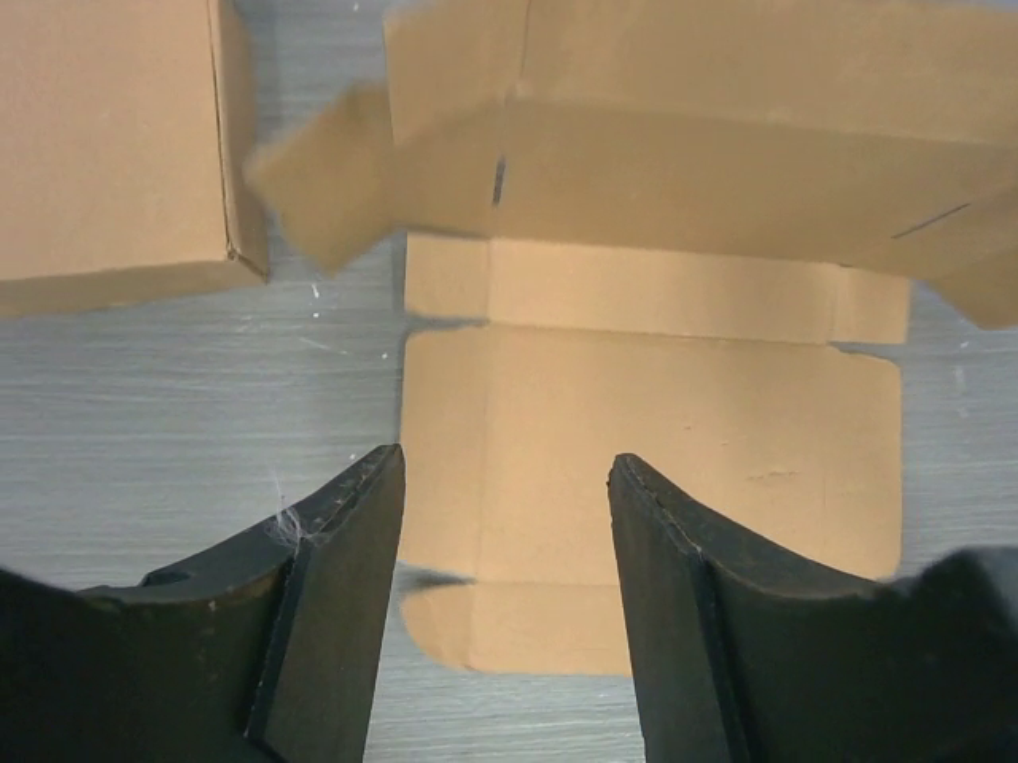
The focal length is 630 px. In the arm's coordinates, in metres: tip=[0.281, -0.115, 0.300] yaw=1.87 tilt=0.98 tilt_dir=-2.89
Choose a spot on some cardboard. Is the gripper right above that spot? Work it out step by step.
Cardboard: at (129, 205)
Where the gripper would land: (475, 447)
Gap right in the picture ≈ -0.211 m
Gap up in the picture ≈ 0.144 m
Picture right, in the arm's axes = (cos(yaw), sin(yaw)) = (cos(1.87), sin(1.87)) = (-0.295, 0.956)
Picture up, in the arm's axes = (-sin(yaw), cos(yaw)) = (-0.956, -0.295)
Move = gap right × picture right + gap up × picture up = -0.211 × (-0.295, 0.956) + 0.144 × (-0.956, -0.295) = (-0.075, -0.244) m
Target = tip + move = (0.281, -0.115) + (-0.075, -0.244) = (0.206, -0.359) m
Length of the move = √((-0.075)² + (-0.244)²) = 0.255 m
Lined up (within 0.02 m)? 0.255 ≥ 0.02, so no
